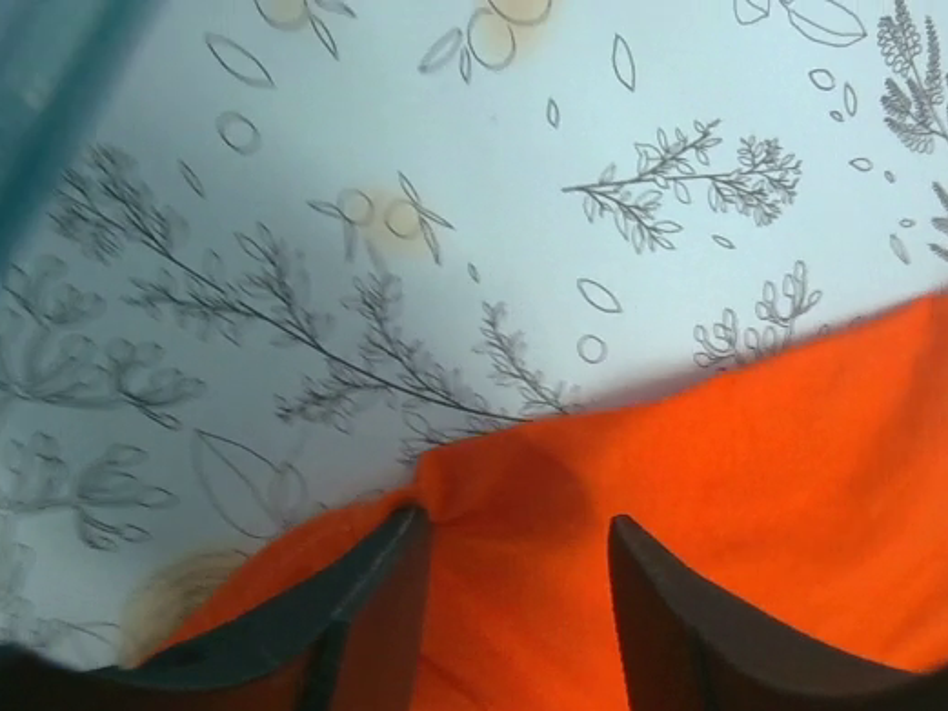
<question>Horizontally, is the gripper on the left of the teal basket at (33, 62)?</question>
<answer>no</answer>
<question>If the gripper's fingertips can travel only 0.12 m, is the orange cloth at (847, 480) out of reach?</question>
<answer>no</answer>
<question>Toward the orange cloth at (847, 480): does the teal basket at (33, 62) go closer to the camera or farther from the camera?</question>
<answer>farther</answer>
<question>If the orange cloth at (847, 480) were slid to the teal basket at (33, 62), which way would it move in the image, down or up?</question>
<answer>up</answer>
